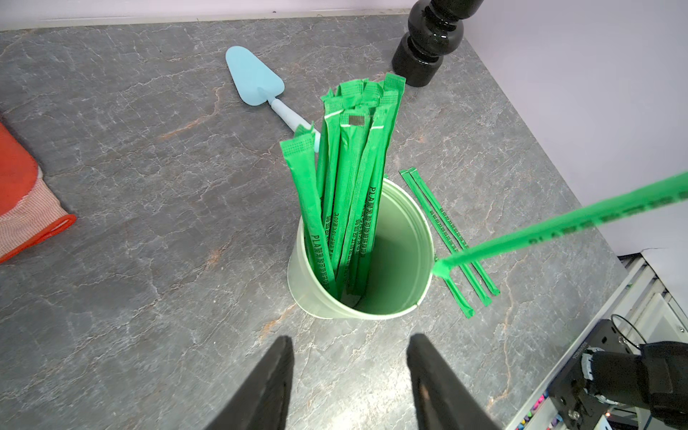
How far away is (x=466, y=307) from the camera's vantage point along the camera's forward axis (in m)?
0.35

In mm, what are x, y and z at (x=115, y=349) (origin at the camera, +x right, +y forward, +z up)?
(-225, 234, -125)

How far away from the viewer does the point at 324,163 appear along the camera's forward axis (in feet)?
0.48

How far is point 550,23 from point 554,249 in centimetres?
42.3

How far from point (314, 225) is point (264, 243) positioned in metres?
0.18

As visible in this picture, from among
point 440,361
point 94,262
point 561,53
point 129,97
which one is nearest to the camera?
point 440,361

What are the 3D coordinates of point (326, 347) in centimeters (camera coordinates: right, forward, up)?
(-2.4, 28.6, -15.1)

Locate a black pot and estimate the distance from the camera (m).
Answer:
(428, 42), 0.418 m

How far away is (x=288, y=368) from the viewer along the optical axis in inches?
3.48

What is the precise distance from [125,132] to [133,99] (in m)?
0.05

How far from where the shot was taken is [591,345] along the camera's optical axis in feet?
1.29

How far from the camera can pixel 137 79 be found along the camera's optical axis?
333mm

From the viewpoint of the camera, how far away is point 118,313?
9.60 inches

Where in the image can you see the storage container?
(403, 238)

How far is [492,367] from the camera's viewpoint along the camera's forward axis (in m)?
0.34

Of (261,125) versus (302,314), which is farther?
(261,125)

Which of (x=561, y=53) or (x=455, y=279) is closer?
(x=455, y=279)

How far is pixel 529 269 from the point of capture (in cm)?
41.6

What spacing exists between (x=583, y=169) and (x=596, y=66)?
188 mm
